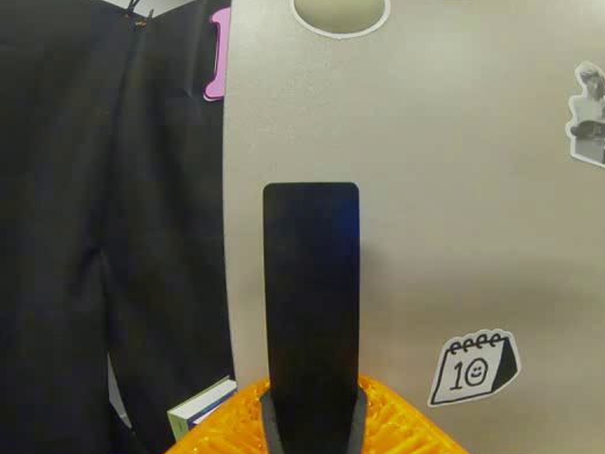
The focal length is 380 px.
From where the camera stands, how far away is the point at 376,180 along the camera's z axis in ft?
0.504

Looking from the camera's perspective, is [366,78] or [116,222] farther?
[116,222]

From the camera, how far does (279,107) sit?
159 mm

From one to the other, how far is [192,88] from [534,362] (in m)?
0.746

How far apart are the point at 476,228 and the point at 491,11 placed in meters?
0.130

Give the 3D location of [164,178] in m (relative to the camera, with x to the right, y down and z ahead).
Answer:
(-0.261, -0.104, 0.680)

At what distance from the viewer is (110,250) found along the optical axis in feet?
2.215

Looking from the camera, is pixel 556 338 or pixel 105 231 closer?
pixel 556 338

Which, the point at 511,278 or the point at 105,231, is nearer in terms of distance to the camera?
the point at 511,278

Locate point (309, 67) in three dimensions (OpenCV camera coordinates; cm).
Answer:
(0.2, -8.2, 15.8)

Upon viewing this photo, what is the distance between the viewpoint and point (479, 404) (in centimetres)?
15.2

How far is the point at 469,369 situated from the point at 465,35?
0.595 feet

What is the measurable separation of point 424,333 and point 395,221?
0.189ft

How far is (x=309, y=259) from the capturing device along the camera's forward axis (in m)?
0.124

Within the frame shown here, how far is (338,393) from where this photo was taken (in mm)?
125

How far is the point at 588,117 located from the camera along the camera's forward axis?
15.1cm

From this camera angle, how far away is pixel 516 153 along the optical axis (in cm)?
14.8
